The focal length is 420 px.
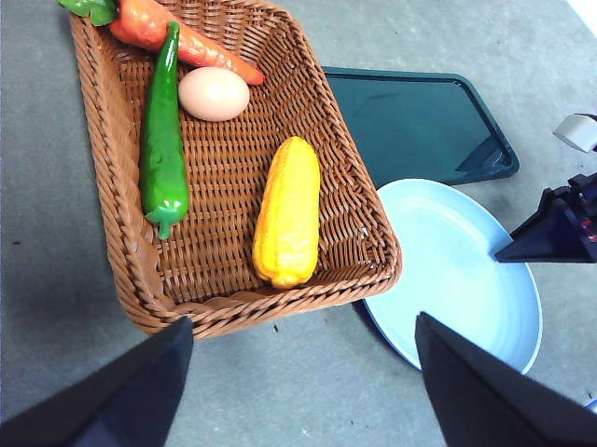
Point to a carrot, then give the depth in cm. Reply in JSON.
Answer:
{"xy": [203, 50], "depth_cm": 37.0}

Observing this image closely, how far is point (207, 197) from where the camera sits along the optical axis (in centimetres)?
34.8

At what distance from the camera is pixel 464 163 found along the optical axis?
0.510m

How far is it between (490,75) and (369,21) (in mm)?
207

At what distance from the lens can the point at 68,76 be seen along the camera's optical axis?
36.4 cm

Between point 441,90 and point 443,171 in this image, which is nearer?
point 443,171

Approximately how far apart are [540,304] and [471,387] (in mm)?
419

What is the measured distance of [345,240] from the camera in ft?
1.119

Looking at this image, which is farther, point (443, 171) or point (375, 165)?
point (443, 171)

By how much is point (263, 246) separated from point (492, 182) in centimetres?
34.3

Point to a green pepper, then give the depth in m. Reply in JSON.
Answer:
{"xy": [163, 140], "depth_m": 0.319}

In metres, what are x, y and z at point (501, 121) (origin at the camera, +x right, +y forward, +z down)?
(0.273, 0.595, -0.144)

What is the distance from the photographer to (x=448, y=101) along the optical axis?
565 millimetres

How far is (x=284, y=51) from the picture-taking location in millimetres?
417

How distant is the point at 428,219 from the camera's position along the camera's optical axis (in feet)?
1.441

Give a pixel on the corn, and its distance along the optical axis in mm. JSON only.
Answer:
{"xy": [287, 212], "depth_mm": 310}

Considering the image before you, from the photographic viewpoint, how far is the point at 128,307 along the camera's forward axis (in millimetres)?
230

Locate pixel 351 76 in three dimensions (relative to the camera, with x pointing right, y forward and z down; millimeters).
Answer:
(55, 507, -177)

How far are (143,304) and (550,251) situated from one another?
357 mm

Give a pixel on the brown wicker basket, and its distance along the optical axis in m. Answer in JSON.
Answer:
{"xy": [225, 316], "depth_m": 0.244}

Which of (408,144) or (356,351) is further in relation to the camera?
(408,144)

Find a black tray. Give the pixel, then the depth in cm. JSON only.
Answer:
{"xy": [419, 126], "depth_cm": 51.4}

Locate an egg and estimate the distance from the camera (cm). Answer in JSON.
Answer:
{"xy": [215, 92], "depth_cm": 35.0}
